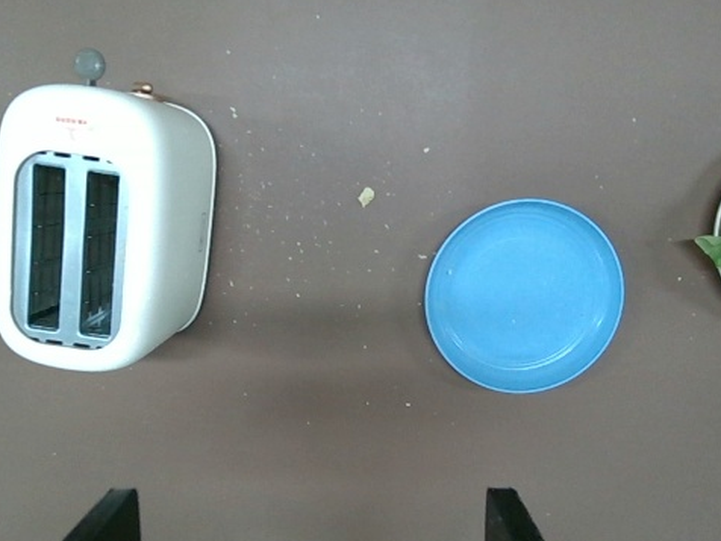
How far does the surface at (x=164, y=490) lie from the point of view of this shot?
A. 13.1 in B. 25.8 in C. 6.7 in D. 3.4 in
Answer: B.
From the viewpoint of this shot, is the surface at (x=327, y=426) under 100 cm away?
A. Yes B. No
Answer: A.
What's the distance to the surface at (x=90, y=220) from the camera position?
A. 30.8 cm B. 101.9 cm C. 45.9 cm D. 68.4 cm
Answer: C.
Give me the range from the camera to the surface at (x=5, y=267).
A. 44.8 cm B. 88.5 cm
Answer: A.
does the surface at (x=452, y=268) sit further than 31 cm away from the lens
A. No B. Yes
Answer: B.
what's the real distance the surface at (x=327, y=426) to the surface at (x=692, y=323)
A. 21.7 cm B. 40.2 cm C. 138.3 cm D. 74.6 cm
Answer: B.
